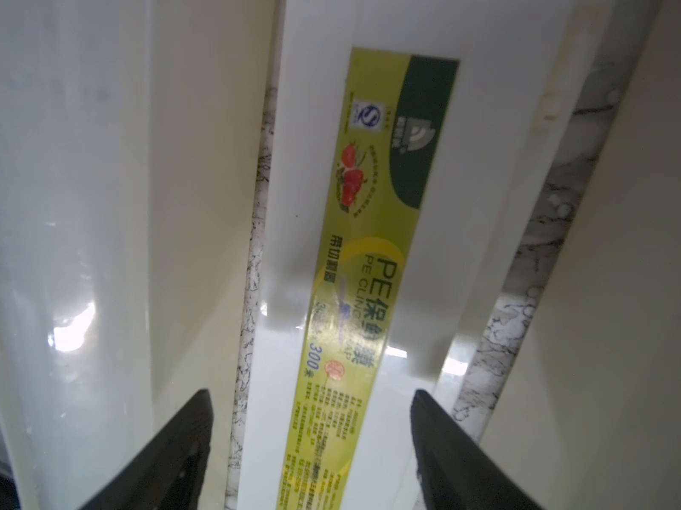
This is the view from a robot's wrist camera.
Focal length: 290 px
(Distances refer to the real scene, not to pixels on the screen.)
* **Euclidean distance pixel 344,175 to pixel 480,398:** 12.3 cm
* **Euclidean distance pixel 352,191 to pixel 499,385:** 11.5 cm
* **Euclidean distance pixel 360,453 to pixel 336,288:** 7.1 cm
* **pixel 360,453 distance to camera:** 12.4 cm
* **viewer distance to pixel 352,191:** 9.5 cm
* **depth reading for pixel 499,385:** 14.3 cm
